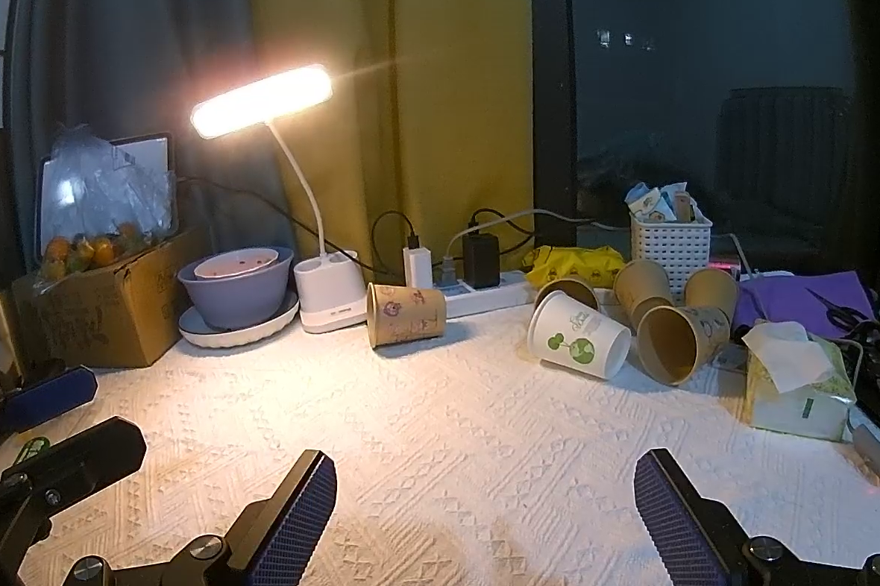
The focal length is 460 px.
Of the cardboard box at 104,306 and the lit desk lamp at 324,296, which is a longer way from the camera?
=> the lit desk lamp
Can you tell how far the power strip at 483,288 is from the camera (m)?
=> 0.608 metres
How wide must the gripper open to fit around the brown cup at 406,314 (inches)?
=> 2.3 inches
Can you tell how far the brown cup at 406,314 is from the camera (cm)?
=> 49.3 centimetres
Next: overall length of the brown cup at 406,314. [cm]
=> 8.8 centimetres
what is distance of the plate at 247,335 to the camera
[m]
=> 0.507 metres
